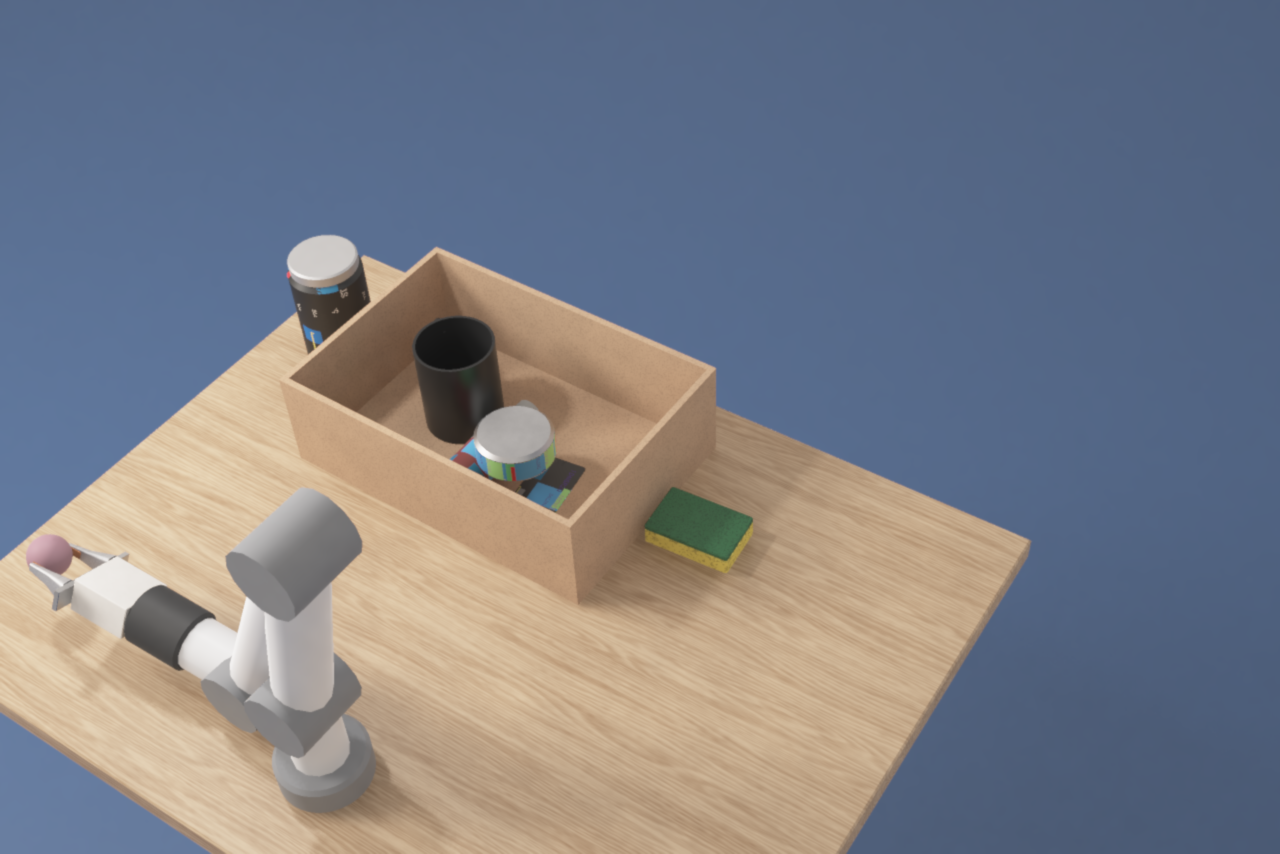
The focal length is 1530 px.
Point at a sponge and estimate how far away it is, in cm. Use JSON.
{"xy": [699, 529], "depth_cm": 157.3}
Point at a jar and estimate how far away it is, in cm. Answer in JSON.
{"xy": [326, 286], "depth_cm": 170.4}
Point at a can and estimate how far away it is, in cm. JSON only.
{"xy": [515, 443], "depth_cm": 158.6}
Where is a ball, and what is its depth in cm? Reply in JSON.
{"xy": [50, 553], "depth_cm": 147.8}
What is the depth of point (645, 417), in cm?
171.9
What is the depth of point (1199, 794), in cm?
223.1
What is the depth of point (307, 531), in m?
1.124
